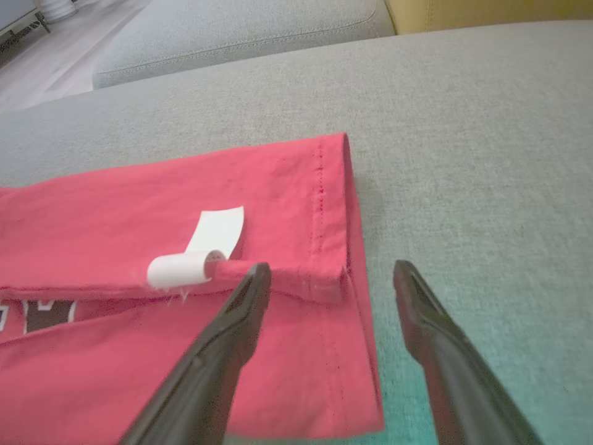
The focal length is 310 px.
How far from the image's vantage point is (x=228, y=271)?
127 mm

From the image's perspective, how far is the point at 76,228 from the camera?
0.184 metres

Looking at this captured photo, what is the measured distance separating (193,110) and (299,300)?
21.7cm

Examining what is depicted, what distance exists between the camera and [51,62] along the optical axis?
1.992 m

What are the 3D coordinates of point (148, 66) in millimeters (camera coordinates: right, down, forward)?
(-250, -265, 558)

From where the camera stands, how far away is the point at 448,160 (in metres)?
0.180

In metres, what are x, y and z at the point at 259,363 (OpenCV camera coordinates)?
(-0.015, 0.058, 0.123)

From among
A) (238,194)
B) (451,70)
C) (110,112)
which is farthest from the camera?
(110,112)

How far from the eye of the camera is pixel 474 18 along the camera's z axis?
0.404 m

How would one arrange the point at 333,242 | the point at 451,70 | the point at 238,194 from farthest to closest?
the point at 451,70, the point at 238,194, the point at 333,242

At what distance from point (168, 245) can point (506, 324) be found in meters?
0.162

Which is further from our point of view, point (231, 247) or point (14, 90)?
point (14, 90)

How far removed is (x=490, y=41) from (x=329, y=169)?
0.825 ft

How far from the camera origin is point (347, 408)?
10.5 centimetres

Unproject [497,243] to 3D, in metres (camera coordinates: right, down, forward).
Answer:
(0.099, 0.010, 0.140)

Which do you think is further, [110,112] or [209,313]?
[110,112]

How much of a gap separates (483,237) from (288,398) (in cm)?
11.9

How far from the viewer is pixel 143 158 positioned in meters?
0.246

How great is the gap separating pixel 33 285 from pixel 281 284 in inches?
5.03

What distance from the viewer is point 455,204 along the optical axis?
0.159 metres

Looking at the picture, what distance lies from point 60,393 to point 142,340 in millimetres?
39

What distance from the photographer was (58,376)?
140 millimetres

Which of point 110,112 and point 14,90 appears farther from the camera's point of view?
point 14,90
